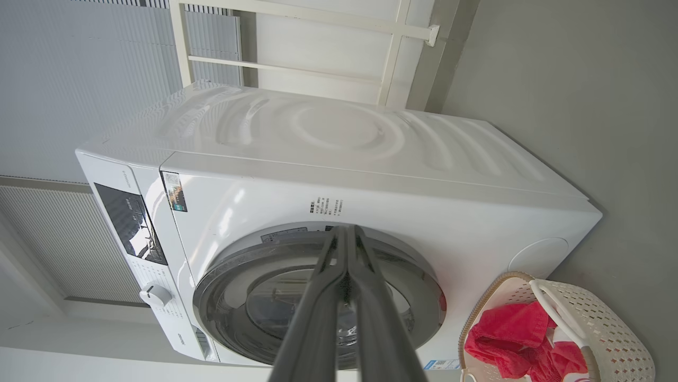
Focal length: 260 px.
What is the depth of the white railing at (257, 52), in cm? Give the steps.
Actual size ≈ 84.5 cm
Edges: (177, 52), (398, 52)
Apparent size = 398 - 177 = 221 px
Depth = focal length × actual size / apparent size = 260 × 84.5 / 221 = 99.4 cm
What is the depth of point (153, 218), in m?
0.413
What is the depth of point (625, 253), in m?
0.371
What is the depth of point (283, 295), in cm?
51.7
